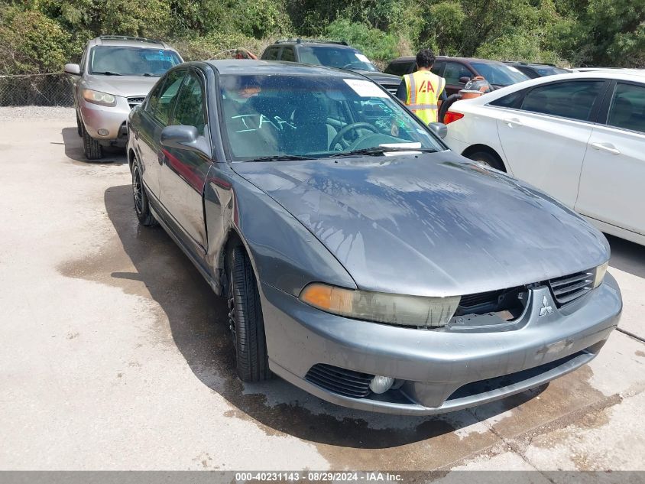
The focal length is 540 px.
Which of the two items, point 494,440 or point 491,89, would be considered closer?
point 494,440

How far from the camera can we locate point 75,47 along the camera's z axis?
12.8 metres

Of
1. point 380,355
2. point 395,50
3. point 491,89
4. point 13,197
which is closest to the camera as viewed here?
point 380,355

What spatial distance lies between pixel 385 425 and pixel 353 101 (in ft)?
7.05

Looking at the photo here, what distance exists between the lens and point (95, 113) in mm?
7135

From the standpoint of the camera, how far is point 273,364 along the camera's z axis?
2449mm

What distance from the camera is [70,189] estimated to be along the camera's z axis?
247 inches

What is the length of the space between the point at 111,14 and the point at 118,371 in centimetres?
1235

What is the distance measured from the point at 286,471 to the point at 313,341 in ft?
1.93

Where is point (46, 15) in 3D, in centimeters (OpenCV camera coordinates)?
(-645, -528, 1260)

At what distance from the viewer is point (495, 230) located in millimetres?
2486

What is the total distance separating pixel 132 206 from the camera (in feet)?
19.0

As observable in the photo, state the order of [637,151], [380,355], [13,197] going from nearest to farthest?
[380,355] → [637,151] → [13,197]

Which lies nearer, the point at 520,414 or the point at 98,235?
the point at 520,414

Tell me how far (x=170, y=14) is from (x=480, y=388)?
52.7 feet

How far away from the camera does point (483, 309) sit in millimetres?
2318

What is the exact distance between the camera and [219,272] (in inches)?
119

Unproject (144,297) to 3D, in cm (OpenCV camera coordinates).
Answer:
(-125, 39, 378)

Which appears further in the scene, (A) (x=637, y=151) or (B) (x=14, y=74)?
(B) (x=14, y=74)

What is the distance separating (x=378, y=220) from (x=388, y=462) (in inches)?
42.1

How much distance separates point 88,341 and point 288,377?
4.81 ft

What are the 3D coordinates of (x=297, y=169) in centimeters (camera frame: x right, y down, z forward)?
(-14, -40, 299)

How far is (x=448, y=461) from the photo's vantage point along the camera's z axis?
7.79 feet
